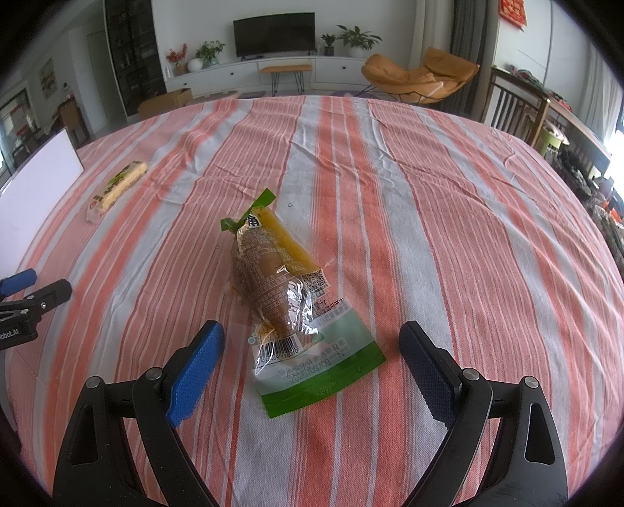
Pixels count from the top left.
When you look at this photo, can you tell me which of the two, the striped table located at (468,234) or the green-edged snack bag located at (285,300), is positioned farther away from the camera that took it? The striped table is further.
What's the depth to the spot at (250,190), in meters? Maybe 0.175m.
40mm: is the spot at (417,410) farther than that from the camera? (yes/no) Yes.
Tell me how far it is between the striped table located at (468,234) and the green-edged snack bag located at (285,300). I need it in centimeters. Around 14.4cm, point to point.
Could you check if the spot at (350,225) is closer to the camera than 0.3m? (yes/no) Yes.
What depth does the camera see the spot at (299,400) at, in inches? Depth: 3.5in.
